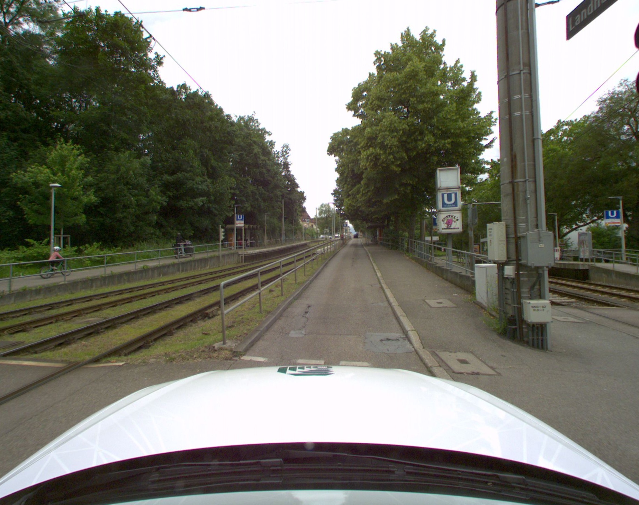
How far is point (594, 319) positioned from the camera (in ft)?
28.8

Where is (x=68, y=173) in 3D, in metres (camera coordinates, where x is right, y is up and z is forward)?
(-13.76, 4.29, 17.43)

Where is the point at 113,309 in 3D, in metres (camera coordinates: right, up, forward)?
(-5.82, -1.57, 9.21)

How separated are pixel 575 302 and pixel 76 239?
94.5 ft

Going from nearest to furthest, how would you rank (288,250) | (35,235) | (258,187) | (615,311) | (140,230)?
1. (615,311)
2. (35,235)
3. (140,230)
4. (258,187)
5. (288,250)

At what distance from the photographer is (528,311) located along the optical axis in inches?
203

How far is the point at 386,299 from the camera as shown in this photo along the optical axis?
8.50 m

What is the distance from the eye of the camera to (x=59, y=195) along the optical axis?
1743 cm

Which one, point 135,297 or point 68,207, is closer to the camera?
point 135,297

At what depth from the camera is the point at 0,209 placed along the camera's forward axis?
1899 centimetres

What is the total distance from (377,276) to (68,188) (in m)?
17.0

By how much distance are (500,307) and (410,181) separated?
14.8m

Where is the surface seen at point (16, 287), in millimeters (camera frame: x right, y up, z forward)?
(-10533, -1190, 11132)

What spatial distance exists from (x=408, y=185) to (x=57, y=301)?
17.1m

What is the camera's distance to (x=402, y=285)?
10.1m

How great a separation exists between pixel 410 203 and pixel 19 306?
18854mm

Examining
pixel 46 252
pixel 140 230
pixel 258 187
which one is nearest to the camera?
pixel 46 252

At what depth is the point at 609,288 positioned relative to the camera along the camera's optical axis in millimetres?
17611

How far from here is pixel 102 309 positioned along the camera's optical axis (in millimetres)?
9230

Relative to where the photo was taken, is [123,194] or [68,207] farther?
[123,194]

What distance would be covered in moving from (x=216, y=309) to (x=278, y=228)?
146 ft

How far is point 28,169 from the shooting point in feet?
62.6

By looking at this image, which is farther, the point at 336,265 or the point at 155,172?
the point at 155,172
